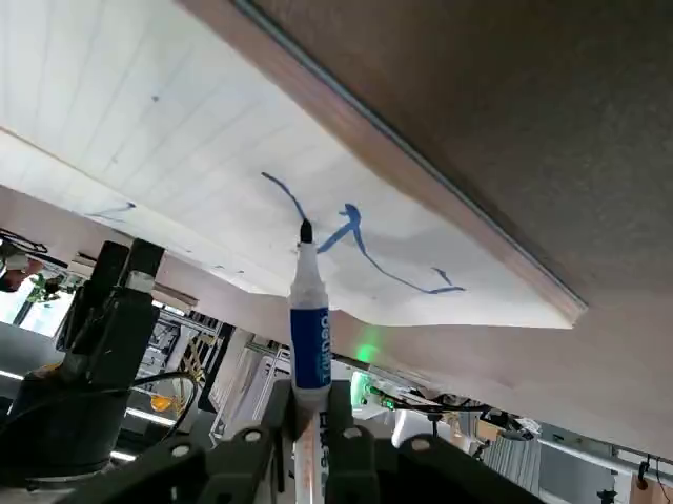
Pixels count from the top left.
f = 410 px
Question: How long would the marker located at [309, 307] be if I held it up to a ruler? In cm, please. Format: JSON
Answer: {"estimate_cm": 6.4}

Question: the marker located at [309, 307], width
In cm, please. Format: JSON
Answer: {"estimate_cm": 1.3}

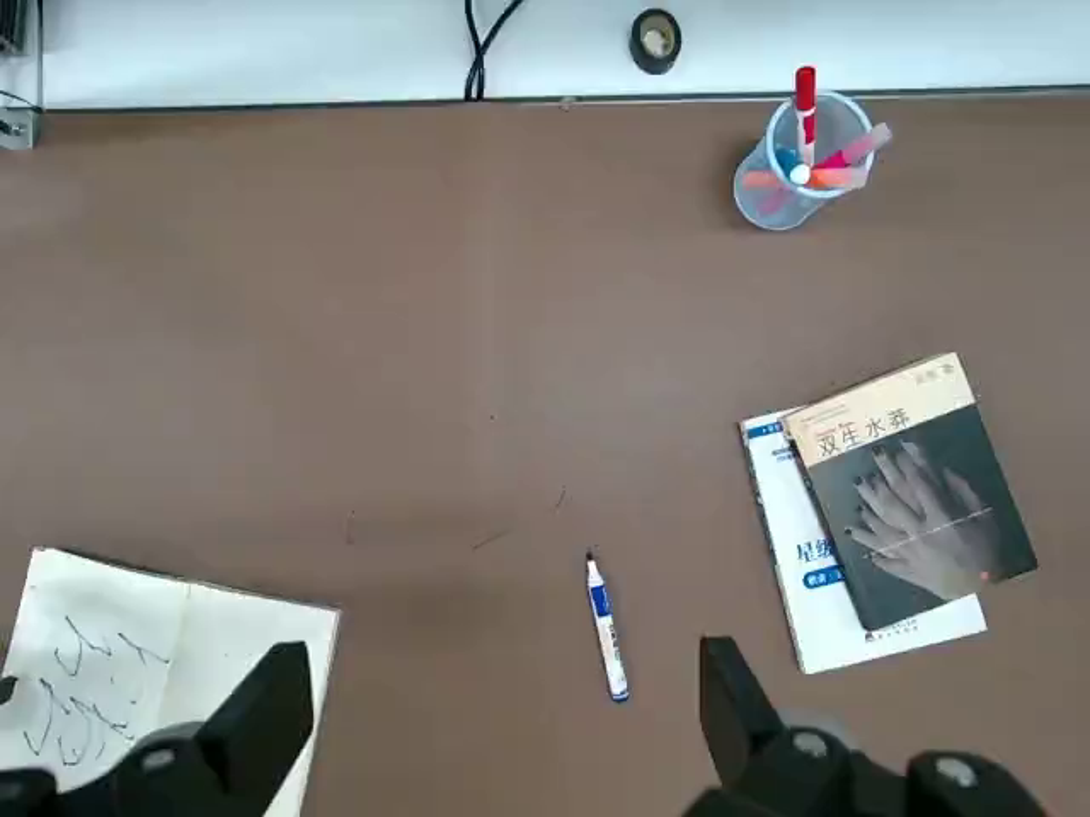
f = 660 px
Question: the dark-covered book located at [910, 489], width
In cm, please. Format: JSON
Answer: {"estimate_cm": 16.2}

